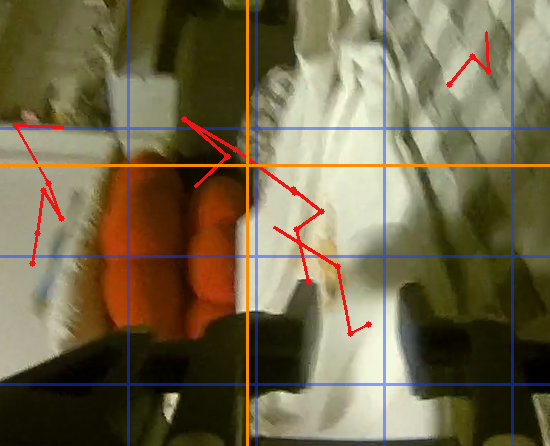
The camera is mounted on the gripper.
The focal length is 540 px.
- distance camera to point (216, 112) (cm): 77.6
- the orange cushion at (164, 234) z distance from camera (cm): 75.4
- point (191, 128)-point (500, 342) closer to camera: point (500, 342)
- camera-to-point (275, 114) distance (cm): 73.6
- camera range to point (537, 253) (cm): 12.4
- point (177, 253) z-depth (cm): 76.9
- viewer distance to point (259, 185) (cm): 77.1
